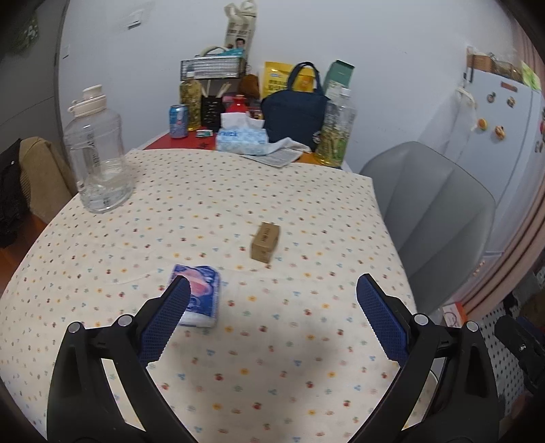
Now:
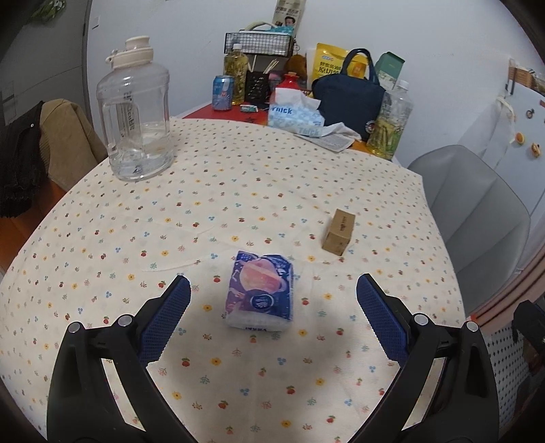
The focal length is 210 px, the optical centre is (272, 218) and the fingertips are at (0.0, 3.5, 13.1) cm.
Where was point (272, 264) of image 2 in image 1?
[200, 273]
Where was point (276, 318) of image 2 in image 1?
[200, 316]
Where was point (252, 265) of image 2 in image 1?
[184, 275]
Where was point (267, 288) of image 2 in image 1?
[196, 292]
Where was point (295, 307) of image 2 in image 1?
[221, 308]
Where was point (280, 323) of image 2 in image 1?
[204, 320]
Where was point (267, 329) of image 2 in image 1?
[197, 325]
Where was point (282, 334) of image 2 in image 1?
[210, 330]
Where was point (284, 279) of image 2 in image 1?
[210, 285]
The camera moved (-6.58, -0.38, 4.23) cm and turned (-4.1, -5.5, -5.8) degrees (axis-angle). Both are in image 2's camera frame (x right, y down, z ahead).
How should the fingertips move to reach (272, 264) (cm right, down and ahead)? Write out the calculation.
Match in image 1: (200, 273)
Lens distortion: too large to triangulate
Depth by eye: about 19.5 cm
Right of the camera = (x - centre x) * depth / focal length = (272 - 272) * 19.5 / 210 = 0.0 cm
Down from the camera = (y - centre y) * depth / focal length = (264 - 218) * 19.5 / 210 = 4.3 cm
From the fingertips = (right, down, depth) - fingertips = (0.0, 4.3, 19.5) - (0.0, 3.5, 13.1) = (0.0, 0.8, 6.4) cm
Between the fingers? no
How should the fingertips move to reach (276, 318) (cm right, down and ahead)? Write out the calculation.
Match in image 1: (200, 316)
Lens distortion: too large to triangulate
Depth by eye: about 15.8 cm
Right of the camera: about 0.3 cm
Down from the camera: about 8.3 cm
From the fingertips = (right, down, depth) - fingertips = (0.3, 8.3, 15.8) - (0.0, 3.5, 13.1) = (0.3, 4.8, 2.7) cm
Between the fingers? no
